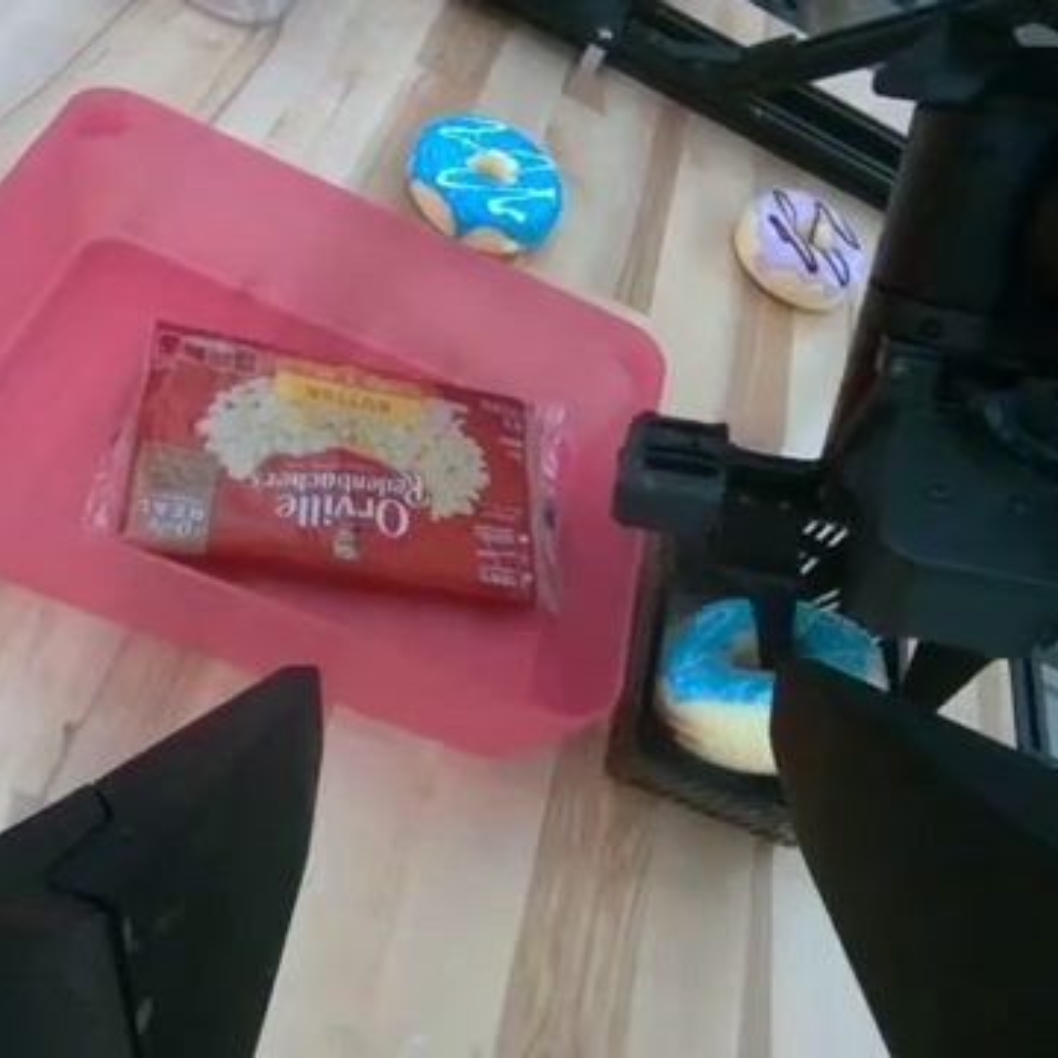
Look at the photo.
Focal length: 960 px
- If this photo were rotated 180 degrees, would the blue-iced donut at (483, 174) end up to the left or right of the red popcorn packet at (307, 465)?
- left
- Which half of the frame is the better place to drop a tool that must not touch the red popcorn packet at (307, 465), right or left?
- right
- If the photo were a map with north at the top, would the blue-iced donut be south of the red popcorn packet at (307, 465)?
- no
- For a loop over y counting up from 0 in top-left-origin pixel coordinates, which is reached first, the red popcorn packet at (307, 465) or the blue-iced donut?
- the blue-iced donut
